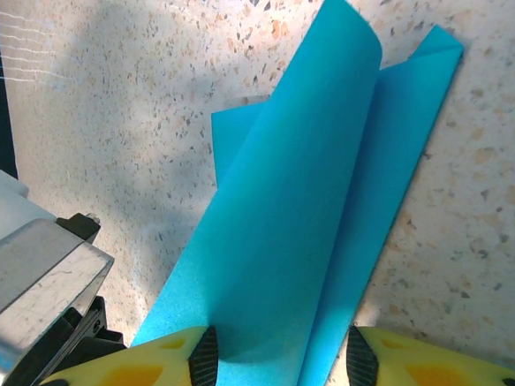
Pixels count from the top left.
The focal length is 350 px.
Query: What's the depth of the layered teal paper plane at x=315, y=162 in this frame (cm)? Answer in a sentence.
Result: The layered teal paper plane appears at a camera distance of 8.2 cm.
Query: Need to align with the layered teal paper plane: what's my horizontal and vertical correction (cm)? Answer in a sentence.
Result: The horizontal and vertical correction to target the layered teal paper plane is 0.8 cm right and 4.7 cm up.
